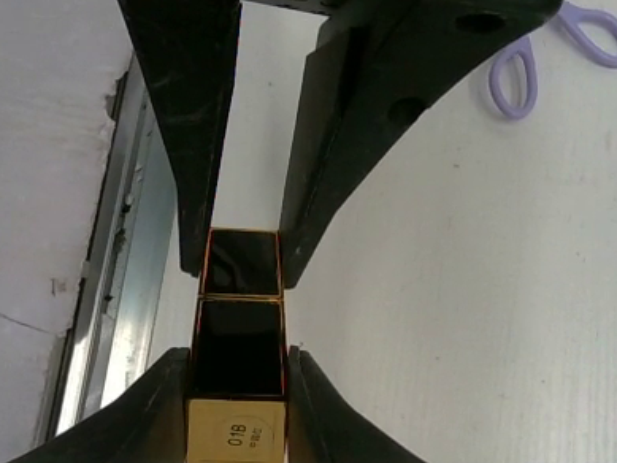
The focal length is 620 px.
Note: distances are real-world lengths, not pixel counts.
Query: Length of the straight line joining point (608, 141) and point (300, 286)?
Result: 172 mm
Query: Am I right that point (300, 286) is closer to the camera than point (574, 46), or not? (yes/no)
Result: yes
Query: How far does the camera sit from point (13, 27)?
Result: 326 mm
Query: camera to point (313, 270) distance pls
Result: 299 mm
